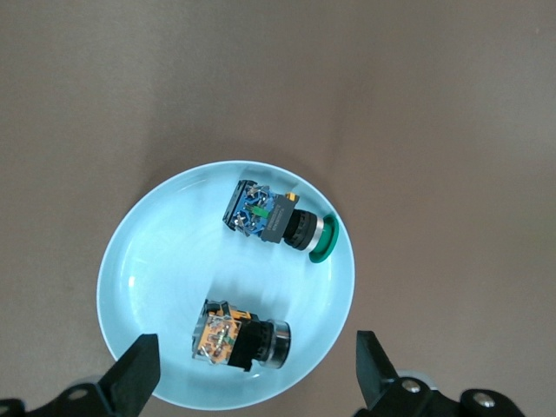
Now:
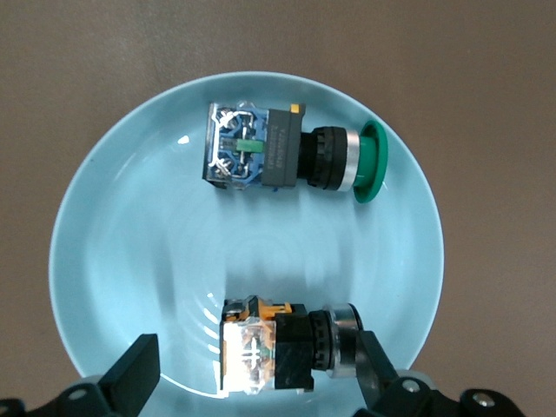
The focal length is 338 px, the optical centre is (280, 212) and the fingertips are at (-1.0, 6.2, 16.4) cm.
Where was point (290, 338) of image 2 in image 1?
[246, 335]
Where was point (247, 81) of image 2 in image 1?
[269, 169]
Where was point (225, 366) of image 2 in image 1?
[200, 342]
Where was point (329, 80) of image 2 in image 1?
[314, 178]
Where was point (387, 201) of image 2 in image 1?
[326, 265]
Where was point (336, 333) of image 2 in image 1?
[274, 338]
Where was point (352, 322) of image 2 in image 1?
[285, 334]
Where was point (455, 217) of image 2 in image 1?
[363, 284]
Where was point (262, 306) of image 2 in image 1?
[231, 309]
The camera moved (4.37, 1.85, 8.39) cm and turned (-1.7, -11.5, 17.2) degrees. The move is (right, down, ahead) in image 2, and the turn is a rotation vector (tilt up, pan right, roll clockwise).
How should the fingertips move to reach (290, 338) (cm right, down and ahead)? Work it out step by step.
Same point in image 1: (246, 335)
Lens distortion: small
With the camera's turn undone = (246, 335) rotated by (1.7, 11.5, -17.2) degrees = (350, 320)
Parallax in x = 350 - 290 = 60 px
Pixels from centre = 350 - 280 = 70 px
Depth = (focal length · move right - pixels from centre · move ahead) / parallax = (338 · 4.37 - 70 · 8.39) / 60 = (1477.06 - 587.3) / 60 = 889.76 / 60 = 14.8 cm
Right of the camera = (x - centre x) · depth / focal length = (290 - 280) · 14.8 / 338 = 0.4 cm
Down from the camera = (y - centre y) · depth / focal length = (338 - 212) · 14.8 / 338 = 5.5 cm
From the fingertips = (right, down, depth) - fingertips = (0.4, 5.5, 14.8) - (-1.0, 6.2, 16.4) = (1.4, -0.7, -1.6) cm
Would the fingertips close on that exact spot? yes
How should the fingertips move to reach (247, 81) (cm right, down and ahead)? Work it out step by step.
Same point in image 1: (269, 169)
Lens distortion: small
With the camera's turn undone = (269, 169) rotated by (1.7, 11.5, -17.2) degrees = (322, 153)
Parallax in x = 322 - 247 = 75 px
Pixels from centre = 322 - 280 = 42 px
Depth = (focal length · move right - pixels from centre · move ahead) / parallax = (338 · 4.37 - 42 · 8.39) / 75 = (1477.06 - 352.38) / 75 = 1124.68 / 75 = 15.0 cm
Right of the camera = (x - centre x) · depth / focal length = (247 - 280) · 15.0 / 338 = -1.5 cm
Down from the camera = (y - centre y) · depth / focal length = (81 - 212) · 15.0 / 338 = -5.8 cm
From the fingertips = (right, down, depth) - fingertips = (-1.5, -5.8, 15.0) - (-1.0, 6.2, 16.4) = (-0.5, -12.0, -1.4) cm
Would the fingertips close on that exact spot? no
